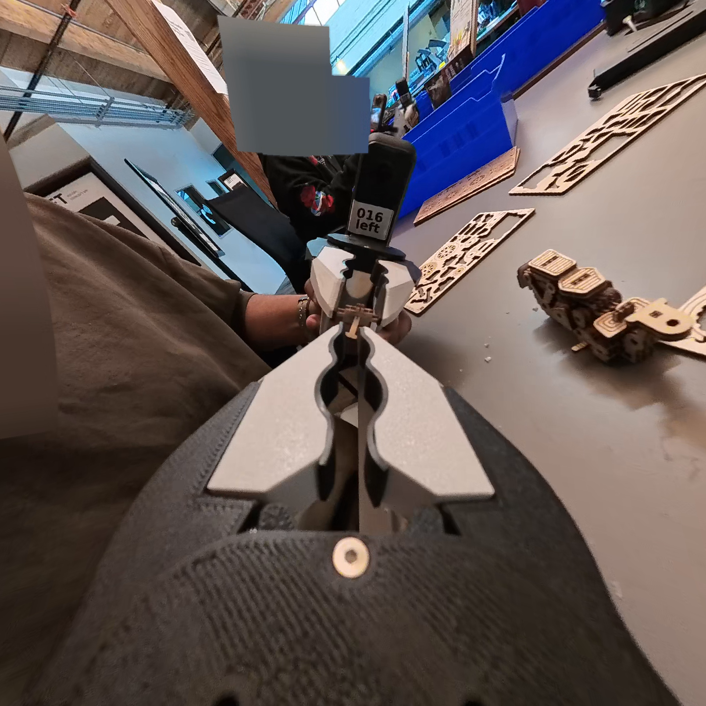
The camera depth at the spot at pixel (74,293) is 0.24 m.
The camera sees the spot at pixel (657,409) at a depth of 0.14 m.
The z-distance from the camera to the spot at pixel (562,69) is 0.62 m.
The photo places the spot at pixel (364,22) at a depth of 4.53 m.
